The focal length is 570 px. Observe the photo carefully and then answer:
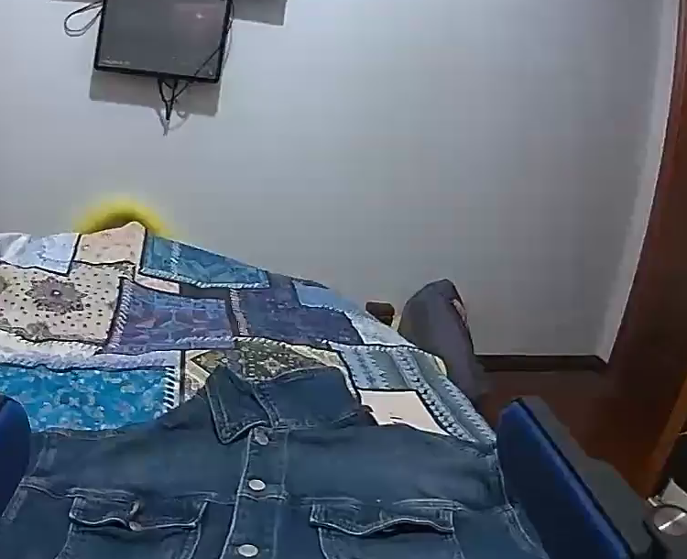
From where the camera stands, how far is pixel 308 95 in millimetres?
1790

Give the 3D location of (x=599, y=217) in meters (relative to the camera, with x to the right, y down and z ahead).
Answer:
(1.143, -0.252, 2.302)

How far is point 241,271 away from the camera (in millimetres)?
1130

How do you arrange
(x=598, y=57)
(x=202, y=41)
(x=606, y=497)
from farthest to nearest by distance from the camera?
(x=598, y=57) > (x=202, y=41) > (x=606, y=497)

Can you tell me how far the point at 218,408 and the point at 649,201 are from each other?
2325mm

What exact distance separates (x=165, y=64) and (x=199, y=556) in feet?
4.935

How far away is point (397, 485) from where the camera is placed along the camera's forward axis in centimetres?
54.8

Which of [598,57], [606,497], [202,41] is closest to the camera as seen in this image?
[606,497]

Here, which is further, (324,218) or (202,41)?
(324,218)

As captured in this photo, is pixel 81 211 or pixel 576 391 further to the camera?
pixel 576 391

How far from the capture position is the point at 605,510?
8.2 cm

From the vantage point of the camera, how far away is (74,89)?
1565 millimetres

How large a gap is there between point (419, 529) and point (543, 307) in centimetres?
205.0

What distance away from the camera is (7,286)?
0.838m

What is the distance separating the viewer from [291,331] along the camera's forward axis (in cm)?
90.2

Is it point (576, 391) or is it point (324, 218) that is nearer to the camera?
point (324, 218)

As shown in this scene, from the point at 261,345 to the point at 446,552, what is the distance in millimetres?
446

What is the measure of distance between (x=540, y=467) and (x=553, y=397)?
7.627 ft

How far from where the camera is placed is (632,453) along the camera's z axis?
1848 millimetres

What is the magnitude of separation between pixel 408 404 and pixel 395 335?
0.232 m

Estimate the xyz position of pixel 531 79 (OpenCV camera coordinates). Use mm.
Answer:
(751, -754, 2003)

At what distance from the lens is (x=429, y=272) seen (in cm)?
213.1

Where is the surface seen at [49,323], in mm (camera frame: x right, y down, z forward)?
(-462, 77, 802)
